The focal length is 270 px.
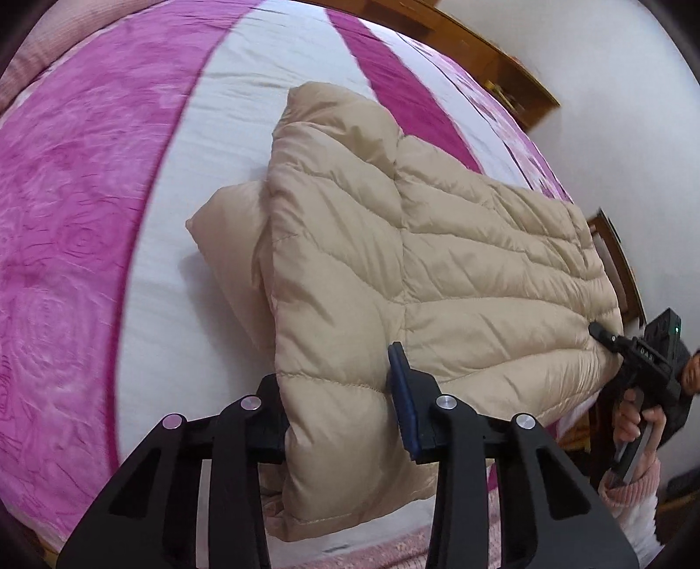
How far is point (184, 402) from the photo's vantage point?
0.12 m

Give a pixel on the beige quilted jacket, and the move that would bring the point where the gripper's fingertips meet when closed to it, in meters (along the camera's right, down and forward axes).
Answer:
(438,254), offset (0.053, -0.054, 0.022)

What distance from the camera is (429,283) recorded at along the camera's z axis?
0.478 ft

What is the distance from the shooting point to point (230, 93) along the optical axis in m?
0.25

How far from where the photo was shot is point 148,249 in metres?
0.15

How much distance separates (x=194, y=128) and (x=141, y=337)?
0.21 m

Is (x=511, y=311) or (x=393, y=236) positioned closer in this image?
(x=393, y=236)

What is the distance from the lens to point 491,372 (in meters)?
0.14

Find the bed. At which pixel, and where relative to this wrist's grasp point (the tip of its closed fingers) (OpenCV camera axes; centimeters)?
(175, 219), offset (-12.8, -8.5, 3.7)

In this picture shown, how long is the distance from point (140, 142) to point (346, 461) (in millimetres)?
303

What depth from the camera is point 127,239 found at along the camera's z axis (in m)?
0.14

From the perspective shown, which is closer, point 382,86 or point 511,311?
point 511,311

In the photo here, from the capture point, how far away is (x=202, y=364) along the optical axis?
0.14 metres

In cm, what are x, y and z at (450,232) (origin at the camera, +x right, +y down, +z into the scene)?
(6.9, -3.6, 17.0)

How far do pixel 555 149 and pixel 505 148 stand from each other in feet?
5.08

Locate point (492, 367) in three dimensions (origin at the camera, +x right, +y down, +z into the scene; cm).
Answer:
(9.0, 5.0, 14.4)

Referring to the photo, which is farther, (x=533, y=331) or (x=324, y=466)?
(x=533, y=331)

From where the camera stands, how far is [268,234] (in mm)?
109

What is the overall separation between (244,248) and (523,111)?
2.46 metres
